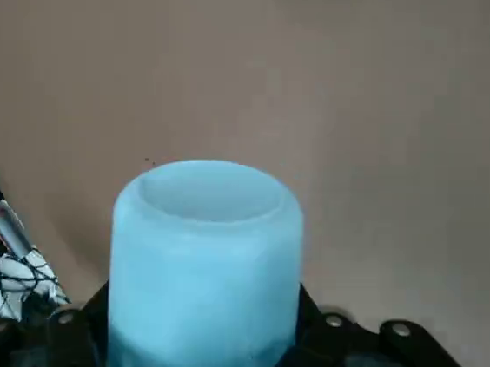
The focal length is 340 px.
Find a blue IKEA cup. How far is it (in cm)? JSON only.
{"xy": [206, 251], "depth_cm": 8.9}
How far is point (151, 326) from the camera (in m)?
0.094
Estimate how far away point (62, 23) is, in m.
0.378
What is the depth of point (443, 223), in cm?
40.2
